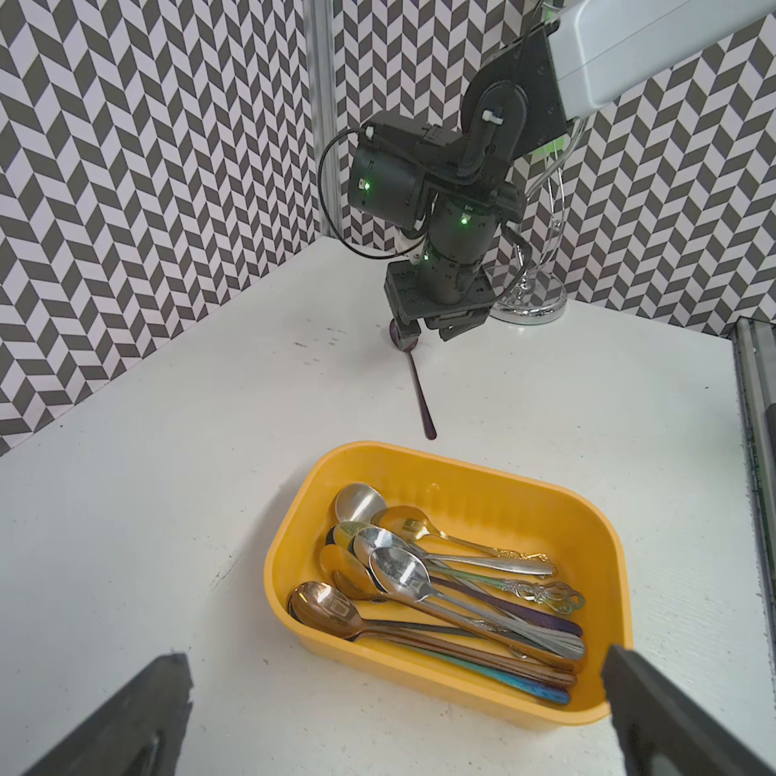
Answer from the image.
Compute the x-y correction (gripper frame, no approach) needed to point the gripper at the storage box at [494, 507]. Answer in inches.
4.4 in right, 5.9 in down

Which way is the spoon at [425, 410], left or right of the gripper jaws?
right

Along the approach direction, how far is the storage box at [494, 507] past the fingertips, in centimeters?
23.3 cm

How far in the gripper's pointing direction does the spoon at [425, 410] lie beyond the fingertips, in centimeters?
37.5 cm

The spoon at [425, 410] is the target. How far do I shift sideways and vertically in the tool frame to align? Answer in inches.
2.7 in right, 5.4 in down

